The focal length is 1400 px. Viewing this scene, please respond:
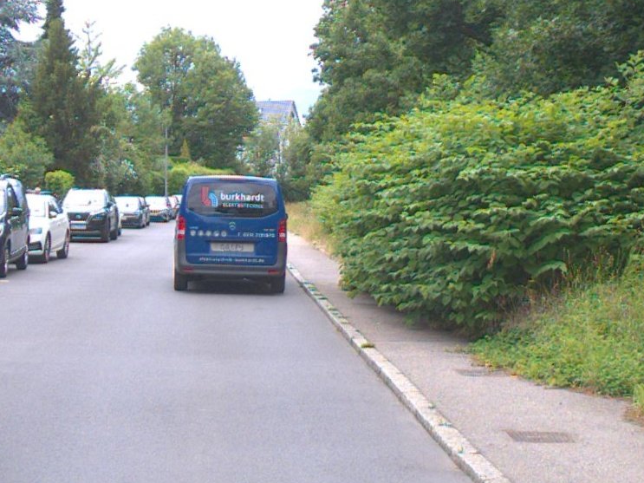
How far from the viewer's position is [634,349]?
38.6ft

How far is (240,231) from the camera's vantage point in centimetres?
2217

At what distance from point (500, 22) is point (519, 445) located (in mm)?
15590

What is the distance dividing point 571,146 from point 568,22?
6527mm

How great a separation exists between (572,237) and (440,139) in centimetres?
200

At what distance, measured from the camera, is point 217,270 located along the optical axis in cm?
2212

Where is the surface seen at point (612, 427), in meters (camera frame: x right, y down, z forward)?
(1.93, 1.17, 9.45)

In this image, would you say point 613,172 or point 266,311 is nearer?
point 613,172

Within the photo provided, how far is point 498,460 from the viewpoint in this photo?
824 centimetres

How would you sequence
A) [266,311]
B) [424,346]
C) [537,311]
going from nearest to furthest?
1. [537,311]
2. [424,346]
3. [266,311]

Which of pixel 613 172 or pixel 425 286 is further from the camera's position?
pixel 425 286

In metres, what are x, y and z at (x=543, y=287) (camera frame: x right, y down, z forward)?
(2.23, 0.44, 14.28)

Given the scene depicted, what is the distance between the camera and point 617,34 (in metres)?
18.7

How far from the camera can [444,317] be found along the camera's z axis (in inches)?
640

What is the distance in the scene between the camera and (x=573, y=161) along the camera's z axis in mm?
14078

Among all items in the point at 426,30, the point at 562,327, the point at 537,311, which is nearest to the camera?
the point at 562,327

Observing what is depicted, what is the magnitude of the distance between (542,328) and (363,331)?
2954 millimetres

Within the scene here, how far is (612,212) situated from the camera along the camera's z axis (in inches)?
551

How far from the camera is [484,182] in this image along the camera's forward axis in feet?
46.9

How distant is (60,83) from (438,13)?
4310 centimetres

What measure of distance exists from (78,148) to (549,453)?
205ft

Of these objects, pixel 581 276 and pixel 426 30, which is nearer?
pixel 581 276

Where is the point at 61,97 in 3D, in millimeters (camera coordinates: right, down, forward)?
(-12771, -6724, 67944)
